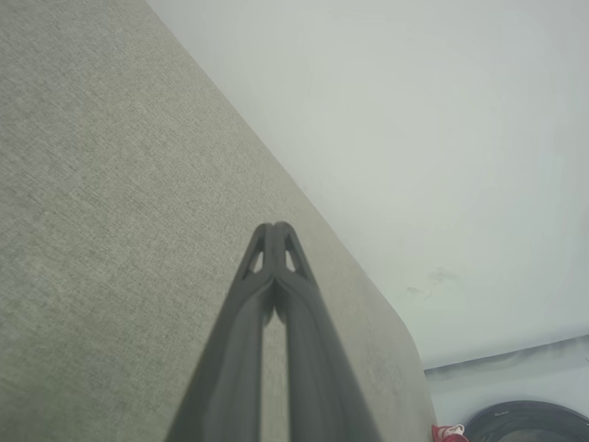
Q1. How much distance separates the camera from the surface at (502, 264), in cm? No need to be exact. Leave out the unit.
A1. 85

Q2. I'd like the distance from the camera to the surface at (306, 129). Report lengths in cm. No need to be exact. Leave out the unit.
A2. 62

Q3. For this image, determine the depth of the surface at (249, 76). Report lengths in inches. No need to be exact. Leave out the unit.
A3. 22

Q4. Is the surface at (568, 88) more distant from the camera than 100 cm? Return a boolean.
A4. false

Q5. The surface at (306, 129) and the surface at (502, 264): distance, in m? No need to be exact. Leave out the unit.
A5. 0.66

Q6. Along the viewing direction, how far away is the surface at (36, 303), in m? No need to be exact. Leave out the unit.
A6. 0.13

